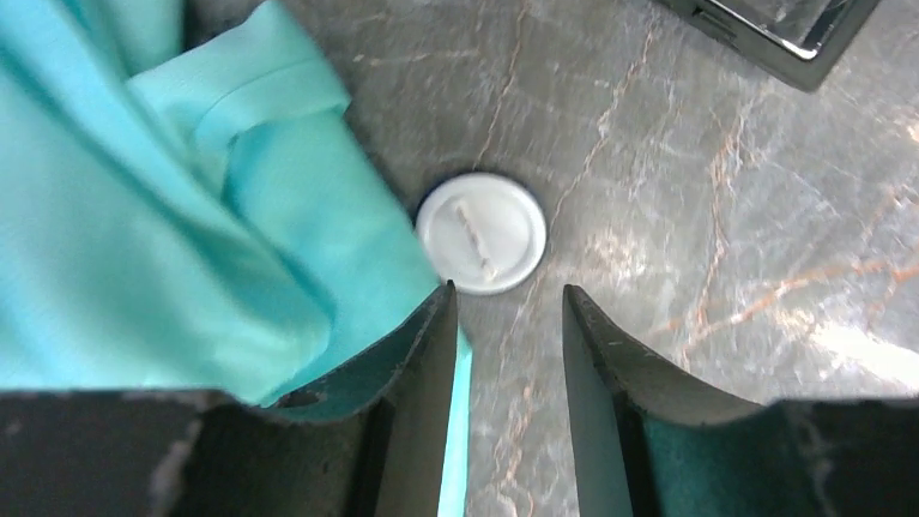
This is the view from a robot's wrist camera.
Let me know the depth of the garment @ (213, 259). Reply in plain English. About 14.4 centimetres from the camera.
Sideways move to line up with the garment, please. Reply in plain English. 8.3 centimetres left, roughly.
